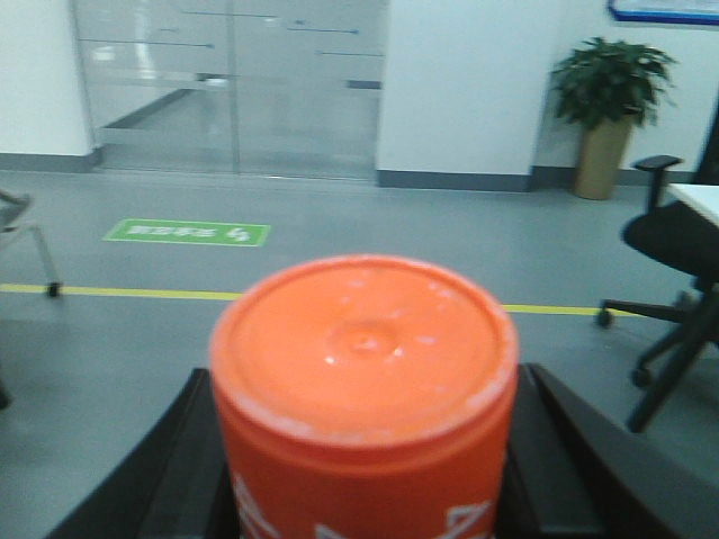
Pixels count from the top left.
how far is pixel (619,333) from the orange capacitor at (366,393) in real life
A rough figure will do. 7 ft.
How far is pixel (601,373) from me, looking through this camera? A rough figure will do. 6 ft.
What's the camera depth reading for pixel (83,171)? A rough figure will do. 12 ft.
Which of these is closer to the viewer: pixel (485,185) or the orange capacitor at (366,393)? The orange capacitor at (366,393).
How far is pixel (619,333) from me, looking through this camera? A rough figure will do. 7 ft.
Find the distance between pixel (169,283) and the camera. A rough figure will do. 8 ft.
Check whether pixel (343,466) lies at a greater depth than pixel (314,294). No.
